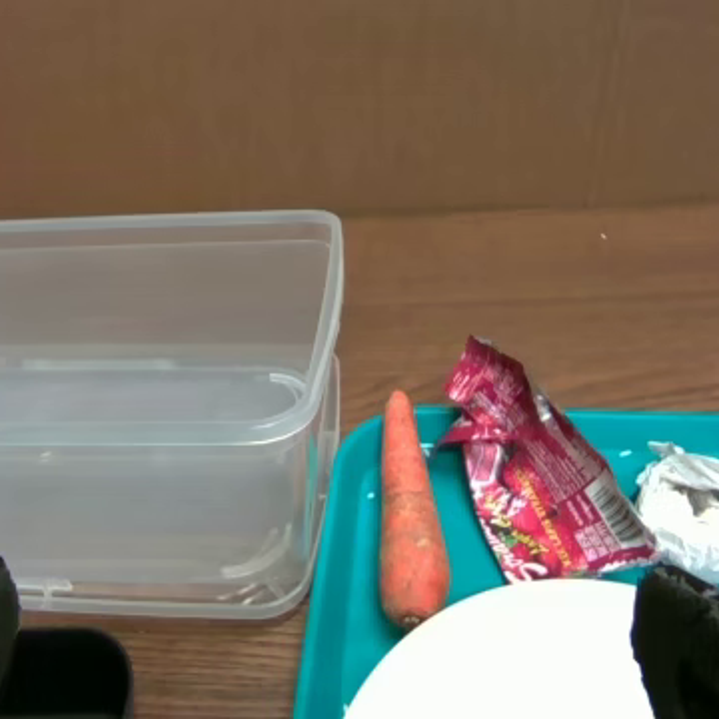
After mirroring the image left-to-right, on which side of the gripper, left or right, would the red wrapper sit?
left

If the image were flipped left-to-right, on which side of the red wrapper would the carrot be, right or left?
right

